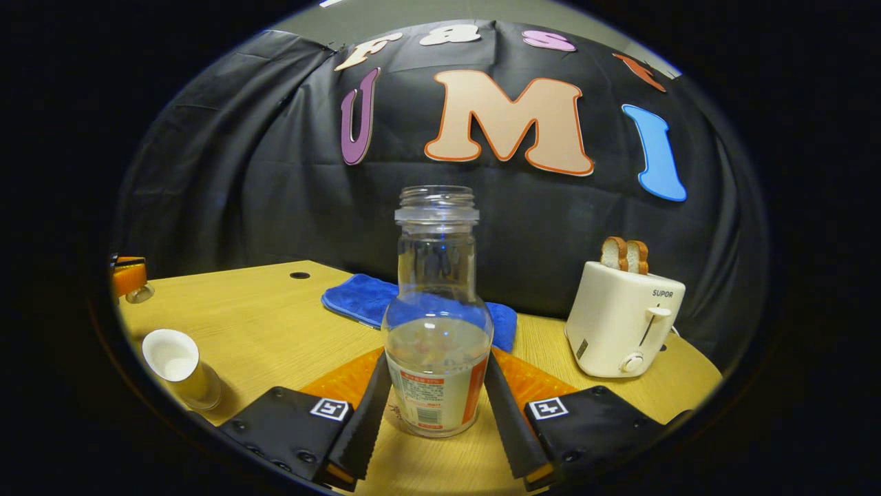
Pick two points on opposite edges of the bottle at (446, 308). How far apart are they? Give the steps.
Actual span ≈ 4.9 cm
Edge pixels: (384, 317), (484, 304)
Apparent span = √((484 − 384)² + (317 − 304)²) = 101 px
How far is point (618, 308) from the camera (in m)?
0.186
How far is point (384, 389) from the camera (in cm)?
9.7
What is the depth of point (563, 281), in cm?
40.1
